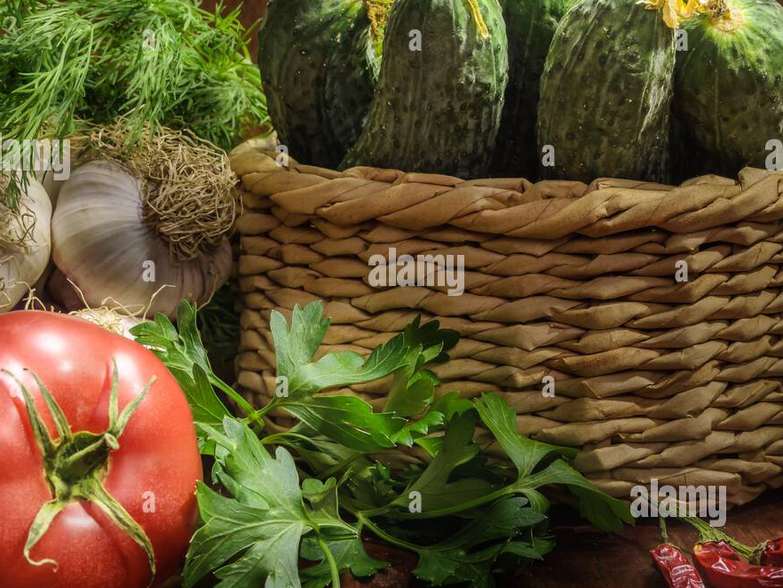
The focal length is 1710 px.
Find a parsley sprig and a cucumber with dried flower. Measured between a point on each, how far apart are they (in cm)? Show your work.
Parsley sprig: pixel (355, 482), depth ≈ 56.0 cm
Cucumber with dried flower: pixel (533, 30), depth ≈ 61.3 cm
Offset in the image plane ≈ 16.9 cm
Depth offset = 61.3 - 56.0 = 5.3 cm
Distance = sqrt(offset in the image plane^2 + depth offset^2) = sqrt(16.9^2 + 5.3^2) = 17.7 cm
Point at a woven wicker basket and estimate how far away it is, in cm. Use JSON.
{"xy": [582, 305], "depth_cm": 56.7}
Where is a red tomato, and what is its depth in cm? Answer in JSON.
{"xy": [11, 478], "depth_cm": 48.0}
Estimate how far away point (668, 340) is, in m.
0.564
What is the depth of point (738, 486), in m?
0.586
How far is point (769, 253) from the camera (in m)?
0.573
